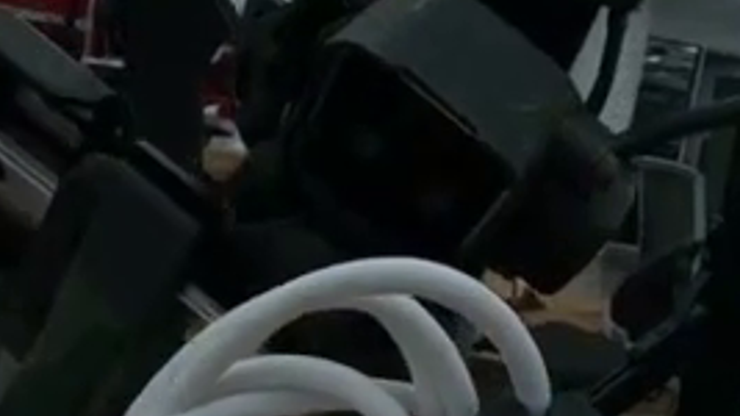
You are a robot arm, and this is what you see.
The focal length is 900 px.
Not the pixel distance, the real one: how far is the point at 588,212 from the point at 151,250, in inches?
3.7 in

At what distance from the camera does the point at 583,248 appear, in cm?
19.8 cm

